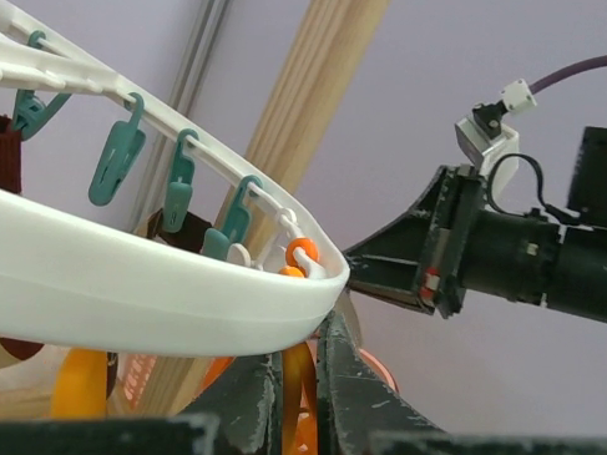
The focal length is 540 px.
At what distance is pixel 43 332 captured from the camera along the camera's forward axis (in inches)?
3.07

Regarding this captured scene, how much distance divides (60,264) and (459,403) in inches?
28.83

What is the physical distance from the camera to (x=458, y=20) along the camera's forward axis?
0.642 meters

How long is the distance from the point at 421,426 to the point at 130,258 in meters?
0.049

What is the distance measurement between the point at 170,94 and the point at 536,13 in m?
0.520

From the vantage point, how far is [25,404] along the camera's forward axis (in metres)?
0.519

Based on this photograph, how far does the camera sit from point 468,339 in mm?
703

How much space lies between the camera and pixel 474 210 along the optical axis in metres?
0.356

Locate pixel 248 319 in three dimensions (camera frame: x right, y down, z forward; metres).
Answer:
(-0.010, 0.018, 0.102)

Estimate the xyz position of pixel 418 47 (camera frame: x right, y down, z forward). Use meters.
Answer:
(0.141, -0.220, 0.672)

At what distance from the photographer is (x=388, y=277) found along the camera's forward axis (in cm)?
38.1

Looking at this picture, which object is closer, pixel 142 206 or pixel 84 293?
pixel 84 293

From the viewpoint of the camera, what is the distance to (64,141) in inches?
29.42

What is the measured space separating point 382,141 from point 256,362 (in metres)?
0.637

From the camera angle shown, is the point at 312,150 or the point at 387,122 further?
the point at 387,122

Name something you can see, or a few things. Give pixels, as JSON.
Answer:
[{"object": "orange clip", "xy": [301, 392]}, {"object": "hanger", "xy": [16, 279]}]

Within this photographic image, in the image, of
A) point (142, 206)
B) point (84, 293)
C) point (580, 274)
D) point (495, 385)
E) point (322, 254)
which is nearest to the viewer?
point (84, 293)

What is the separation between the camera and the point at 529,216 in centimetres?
36.0
